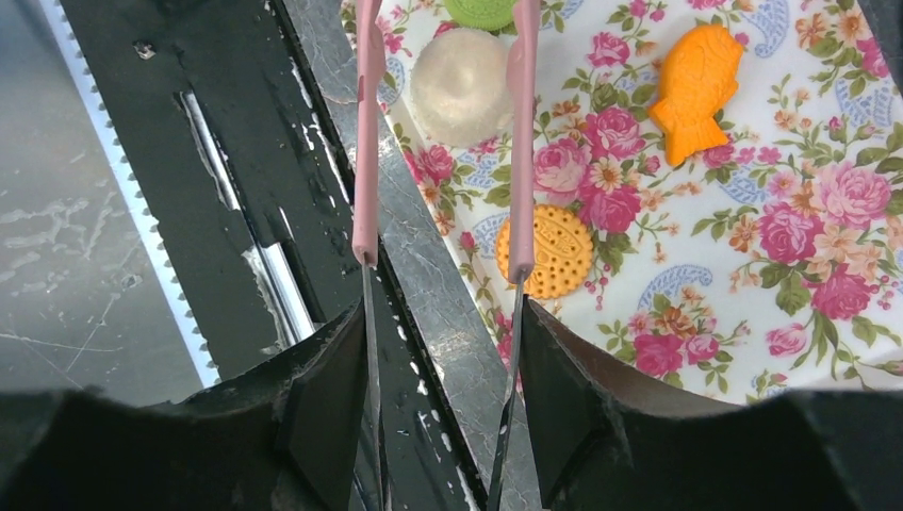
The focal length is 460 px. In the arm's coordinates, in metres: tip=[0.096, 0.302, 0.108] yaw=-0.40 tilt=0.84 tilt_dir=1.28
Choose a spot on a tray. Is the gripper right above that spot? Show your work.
Tray: at (738, 297)
Spot straight below the gripper: (465, 281)
Gap right in the image ≈ 0.138 m
Gap up in the image ≈ -0.008 m
Image right, in the arm's axes = (cos(yaw), sin(yaw)) = (cos(-0.40), sin(-0.40)) = (0.921, -0.389)
Image up, in the arm's axes = (-sin(yaw), cos(yaw)) = (0.389, 0.921)
Move = gap right × image right + gap up × image up = 0.138 × (0.921, -0.389) + (-0.008) × (0.389, 0.921) = (0.124, -0.061) m
Target = tip + move = (0.096, 0.302) + (0.124, -0.061) = (0.220, 0.241) m
Distance to move = √(0.124² + (-0.061)²) = 0.138 m
Lined up (within 0.02 m)? 0.138 ≥ 0.02, so no
